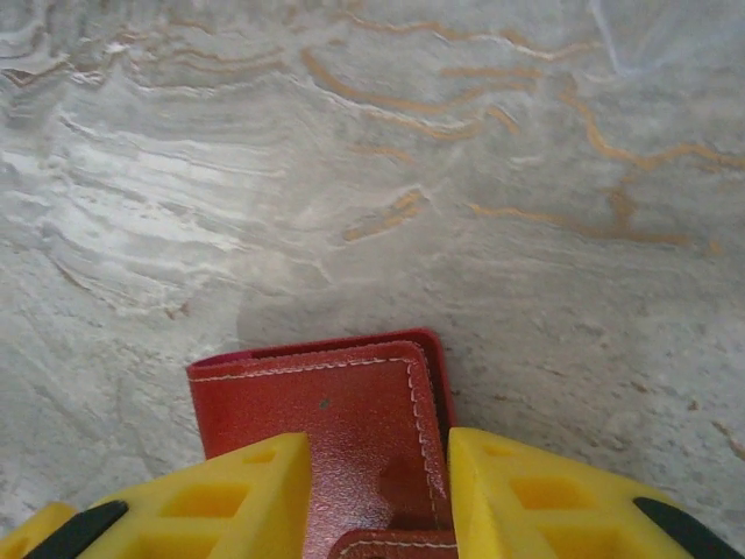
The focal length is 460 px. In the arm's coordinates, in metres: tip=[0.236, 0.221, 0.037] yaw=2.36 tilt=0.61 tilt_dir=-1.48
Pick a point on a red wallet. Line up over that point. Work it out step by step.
Red wallet: pixel (368, 396)
Where the gripper would land: (400, 433)
Offset right in the picture ≈ -0.008 m
Offset up in the picture ≈ 0.008 m
Picture right, in the arm's axes = (cos(yaw), sin(yaw)) = (cos(2.36), sin(2.36)) = (-0.710, 0.704)
Picture up, in the arm's axes = (-sin(yaw), cos(yaw)) = (-0.704, -0.710)
Move = offset right · picture right + offset up · picture up = -0.008 · (-0.710, 0.704) + 0.008 · (-0.704, -0.710) = (0.000, -0.011) m
Goal = tip + move = (0.236, 0.221) + (0.000, -0.011) = (0.236, 0.210) m
Length of the move = √(0.000² + (-0.011)²) = 0.011 m
Lined up to begin with (within 0.02 m)? 0.011 < 0.02, so yes
